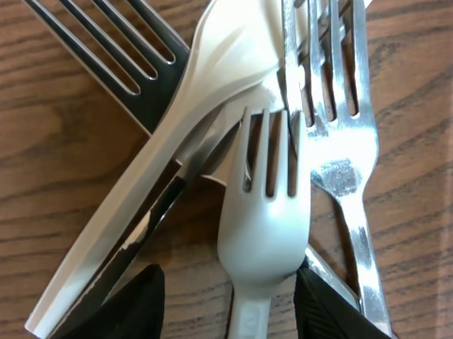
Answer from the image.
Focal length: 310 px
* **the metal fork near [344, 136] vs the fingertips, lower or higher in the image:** higher
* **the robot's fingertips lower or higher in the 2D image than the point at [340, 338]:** higher
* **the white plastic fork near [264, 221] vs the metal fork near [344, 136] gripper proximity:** the white plastic fork
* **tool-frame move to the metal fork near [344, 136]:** 3.4 cm right, 4.2 cm up, 1.4 cm forward
